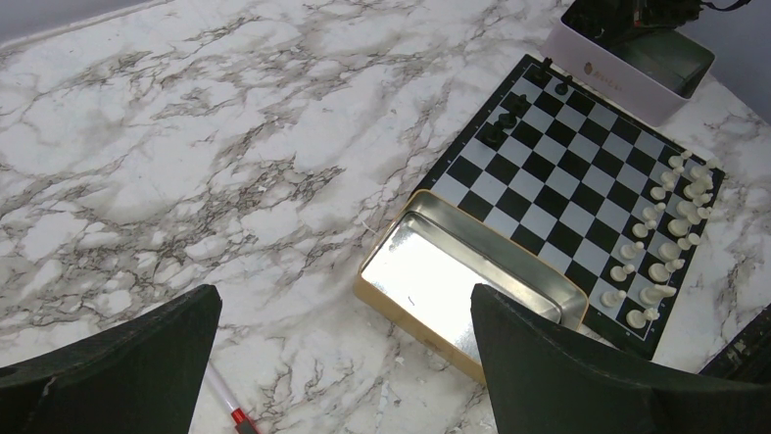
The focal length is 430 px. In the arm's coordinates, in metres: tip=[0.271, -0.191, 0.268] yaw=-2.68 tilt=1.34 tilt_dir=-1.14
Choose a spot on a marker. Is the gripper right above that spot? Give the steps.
Marker: at (246, 428)
Spot straight below the gripper: (321, 390)
Error right in the image ≈ -0.060 m
Error up in the image ≈ -0.031 m
Image right, in the arm's axes = (cos(yaw), sin(yaw)) = (cos(-2.68), sin(-2.68)) = (-0.895, -0.445)
Image up, in the arm's axes = (-sin(yaw), cos(yaw)) = (0.445, -0.895)
Move = error right × image right + error up × image up = -0.060 × (-0.895, -0.445) + (-0.031) × (0.445, -0.895) = (0.040, 0.054) m
Goal = tip + move = (0.271, -0.191) + (0.040, 0.054) = (0.311, -0.137) m
Length of the move = √(0.040² + 0.054²) = 0.067 m
Lined up (within 0.02 m)? 0.067 ≥ 0.02, so no
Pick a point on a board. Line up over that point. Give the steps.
Board: at (554, 183)
Spot straight below the gripper: (321, 390)
Error right in the image ≈ 0.252 m
Error up in the image ≈ 0.219 m
Image right, in the arm's axes = (cos(yaw), sin(yaw)) = (cos(-2.68), sin(-2.68)) = (-0.895, -0.445)
Image up, in the arm's axes = (-sin(yaw), cos(yaw)) = (0.445, -0.895)
Move = error right × image right + error up × image up = 0.252 × (-0.895, -0.445) + 0.219 × (0.445, -0.895) = (-0.128, -0.308) m
Goal = tip + move = (0.271, -0.191) + (-0.128, -0.308) = (0.143, -0.499) m
Length of the move = √((-0.128)² + (-0.308)²) = 0.334 m
Lined up before the move (within 0.02 m)? 0.334 ≥ 0.02, so no
